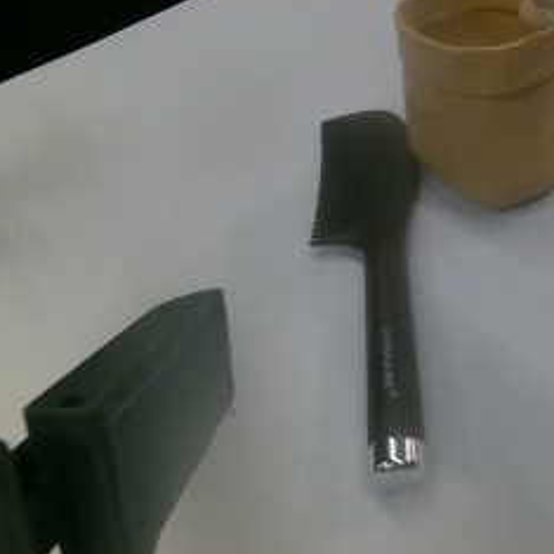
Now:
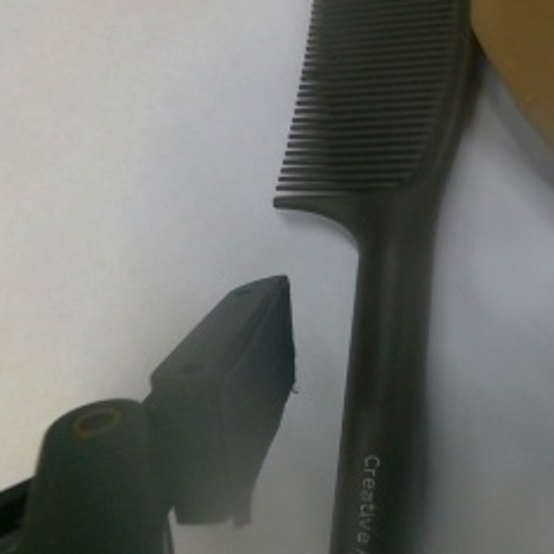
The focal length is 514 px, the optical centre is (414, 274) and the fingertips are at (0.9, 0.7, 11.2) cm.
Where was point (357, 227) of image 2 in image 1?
[359, 245]
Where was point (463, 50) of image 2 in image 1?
[408, 160]
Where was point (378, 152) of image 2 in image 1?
[368, 206]
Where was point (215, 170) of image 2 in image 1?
[270, 239]
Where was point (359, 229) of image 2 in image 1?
[361, 245]
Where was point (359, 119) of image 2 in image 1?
[355, 194]
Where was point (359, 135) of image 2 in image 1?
[356, 201]
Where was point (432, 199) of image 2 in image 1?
[402, 223]
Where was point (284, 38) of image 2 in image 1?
[305, 175]
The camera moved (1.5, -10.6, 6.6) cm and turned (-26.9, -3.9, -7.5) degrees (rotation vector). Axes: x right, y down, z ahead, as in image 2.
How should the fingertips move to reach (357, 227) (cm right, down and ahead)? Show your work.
In image 1: (359, 245)
Lens distortion: small
With the camera's turn undone = (359, 245) rotated by (26.9, 3.9, 7.5) degrees = (412, -29)
Disparity in y = -29 − 227 = -256 px
Pixels from centre = -29 − 274 = -303 px
Depth = (focal length × move down − pixels from centre × move ahead) / disparity = (514 × (-10.6) − (-303) × 6.6) / (-256) = (-5448.4 − (-1999.8)) / (-256) = -3448.6 / (-256) = 13.5 cm
Right of the camera = (x − centre x) × depth / focal length = (357 − 414) × 13.5 / 514 = -1.5 cm
Down from the camera = (y − centre y) × depth / focal length = (227 − 274) × 13.5 / 514 = -1.2 cm
Offset = (right, down, depth) − fingertips = (-1.5, -1.2, 13.5) − (0.9, 0.7, 11.2) = (-2.4, -1.9, 2.3) cm
Would closing now pinch that exact spot? no
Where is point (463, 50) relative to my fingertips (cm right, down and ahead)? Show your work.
In image 1: (408, 160)
Lens distortion: small
With the camera's turn undone = (408, 160) rotated by (26.9, 3.9, 7.5) degrees = (485, -145)
Disparity in y = -145 − 50 = -195 px
Pixels from centre = -145 − 274 = -419 px
Depth = (focal length × move down − pixels from centre × move ahead) / disparity = (514 × (-10.6) − (-419) × 6.6) / (-195) = (-5448.4 − (-2765.4)) / (-195) = -2683 / (-195) = 13.8 cm
Right of the camera = (x − centre x) × depth / focal length = (463 − 414) × 13.8 / 514 = 1.3 cm
Down from the camera = (y − centre y) × depth / focal length = (50 − 274) × 13.8 / 514 = -6.0 cm
Offset = (right, down, depth) − fingertips = (1.3, -6.0, 13.8) − (0.9, 0.7, 11.2) = (0.4, -6.7, 2.6) cm
Would closing now pinch that exact spot? no
